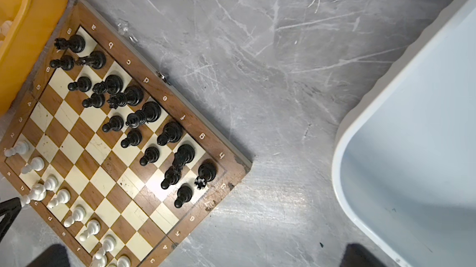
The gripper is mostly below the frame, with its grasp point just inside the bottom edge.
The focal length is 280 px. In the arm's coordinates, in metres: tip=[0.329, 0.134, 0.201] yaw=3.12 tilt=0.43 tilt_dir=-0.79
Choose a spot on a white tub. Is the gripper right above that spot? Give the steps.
White tub: pixel (474, 174)
Going straight down, the gripper lands at: (261, 120)
Error right in the picture ≈ 0.170 m
Error up in the picture ≈ -0.029 m
Picture right, in the arm's axes = (cos(yaw), sin(yaw)) = (cos(3.12), sin(3.12)) = (-1.000, 0.022)
Picture up, in the arm's axes = (-sin(yaw), cos(yaw)) = (-0.022, -1.000)
Move = error right × picture right + error up × picture up = 0.170 × (-1.000, 0.022) + (-0.029) × (-0.022, -1.000) = (-0.169, 0.033) m
Target = tip + move = (0.329, 0.134) + (-0.169, 0.033) = (0.160, 0.167) m
Length of the move = √((-0.169)² + 0.033²) = 0.172 m
Lined up (within 0.02 m)? 0.172 ≥ 0.02, so no
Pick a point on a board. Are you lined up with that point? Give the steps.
Board: pixel (98, 169)
Going straight down, the gripper lands at: (261, 120)
Error right in the picture ≈ -0.179 m
Error up in the picture ≈ -0.064 m
Picture right, in the arm's axes = (cos(yaw), sin(yaw)) = (cos(3.12), sin(3.12)) = (-1.000, 0.022)
Picture up, in the arm's axes = (-sin(yaw), cos(yaw)) = (-0.022, -1.000)
Move = error right × picture right + error up × picture up = -0.179 × (-1.000, 0.022) + (-0.064) × (-0.022, -1.000) = (0.180, 0.060) m
Target = tip + move = (0.329, 0.134) + (0.180, 0.060) = (0.509, 0.194) m
Length of the move = √(0.180² + 0.060²) = 0.190 m
Lined up (within 0.02 m)? 0.190 ≥ 0.02, so no
